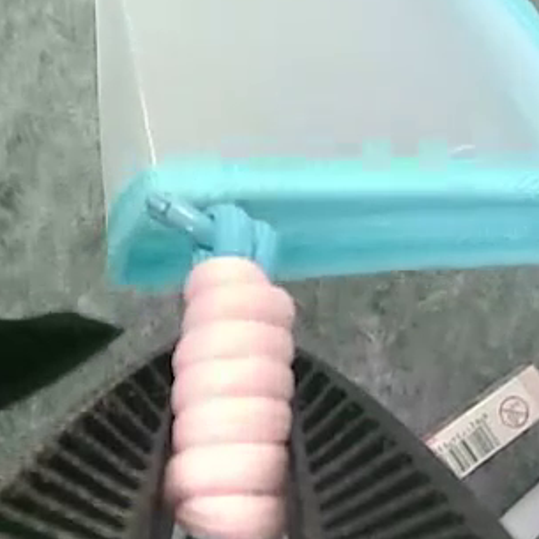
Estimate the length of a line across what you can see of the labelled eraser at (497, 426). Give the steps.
Real size ≈ 1.7 cm
Edge pixels: (479, 402), (510, 443)
Size in pixels = √((510 - 479)² + (443 - 402)²) = 51 px
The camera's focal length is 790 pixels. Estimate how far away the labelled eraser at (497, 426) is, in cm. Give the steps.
Distance = focal length × real size / size in pixels = 790 × 1.7 / 51 = 26.3 cm
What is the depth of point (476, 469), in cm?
27.8
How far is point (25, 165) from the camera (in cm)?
27.8
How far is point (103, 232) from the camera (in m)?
0.277
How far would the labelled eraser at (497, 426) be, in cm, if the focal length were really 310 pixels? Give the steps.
Distance = focal length × real size / size in pixels = 310 × 1.7 / 51 = 10.3 cm
